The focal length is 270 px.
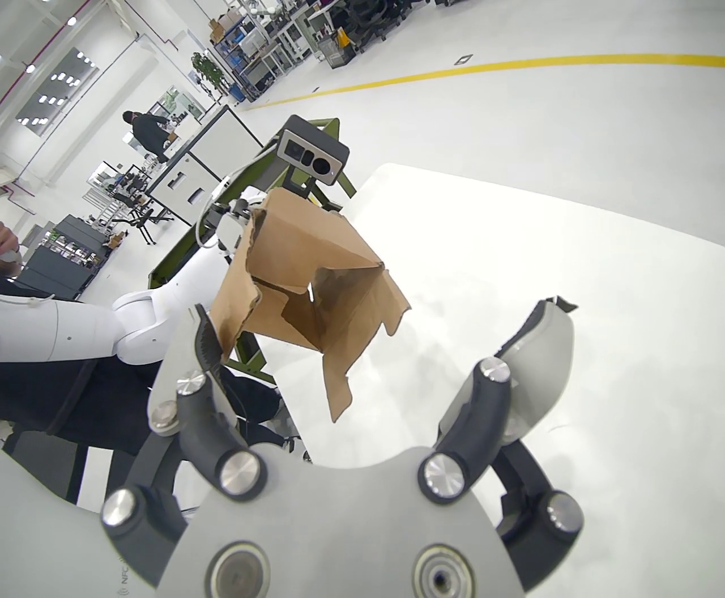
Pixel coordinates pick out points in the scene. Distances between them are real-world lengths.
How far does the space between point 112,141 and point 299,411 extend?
6.505 m

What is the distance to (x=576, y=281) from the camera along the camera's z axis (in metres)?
0.355

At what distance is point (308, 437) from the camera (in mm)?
484

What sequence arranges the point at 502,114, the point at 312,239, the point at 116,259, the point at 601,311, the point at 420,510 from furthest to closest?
the point at 116,259, the point at 502,114, the point at 601,311, the point at 312,239, the point at 420,510

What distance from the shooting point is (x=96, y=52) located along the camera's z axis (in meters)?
4.331

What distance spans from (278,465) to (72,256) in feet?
15.660

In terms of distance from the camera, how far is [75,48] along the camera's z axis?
4123mm

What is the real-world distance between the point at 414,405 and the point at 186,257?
841 millimetres

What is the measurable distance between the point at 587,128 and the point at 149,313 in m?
1.816

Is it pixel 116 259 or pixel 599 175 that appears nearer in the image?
pixel 599 175

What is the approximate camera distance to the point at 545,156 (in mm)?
1250

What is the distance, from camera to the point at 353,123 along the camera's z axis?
2.688 meters

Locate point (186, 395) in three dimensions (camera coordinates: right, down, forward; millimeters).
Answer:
(-47, 32, 76)

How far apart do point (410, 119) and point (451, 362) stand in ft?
7.492

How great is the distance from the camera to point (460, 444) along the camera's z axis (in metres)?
0.063

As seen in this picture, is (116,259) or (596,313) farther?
(116,259)

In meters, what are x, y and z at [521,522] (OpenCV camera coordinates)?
(0.043, 0.060, 0.063)

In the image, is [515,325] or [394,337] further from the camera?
[394,337]

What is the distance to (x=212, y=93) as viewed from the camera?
17.252 feet

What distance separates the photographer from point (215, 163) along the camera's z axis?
1.496 metres

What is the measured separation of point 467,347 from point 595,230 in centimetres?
25.1

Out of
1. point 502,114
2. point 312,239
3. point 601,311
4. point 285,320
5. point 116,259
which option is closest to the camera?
point 312,239

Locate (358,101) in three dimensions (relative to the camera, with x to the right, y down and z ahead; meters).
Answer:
(0.069, -2.027, 2.936)
